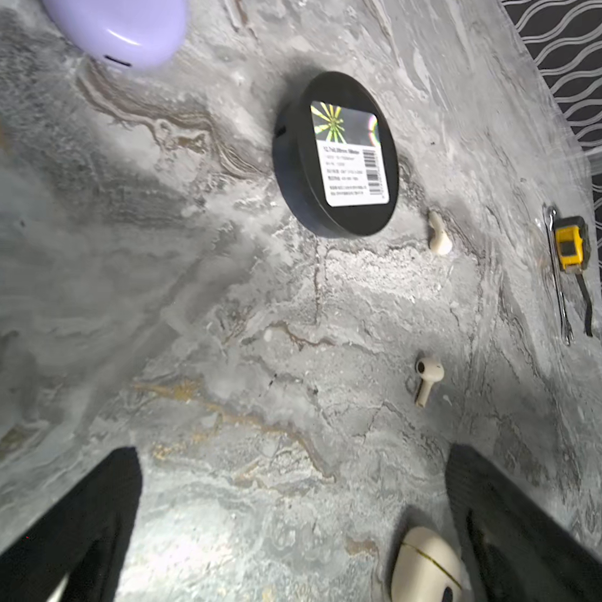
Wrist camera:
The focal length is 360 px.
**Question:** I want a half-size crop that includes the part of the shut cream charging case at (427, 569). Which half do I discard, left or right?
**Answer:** Left.

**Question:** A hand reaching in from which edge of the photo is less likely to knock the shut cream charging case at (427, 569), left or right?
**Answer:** Left.

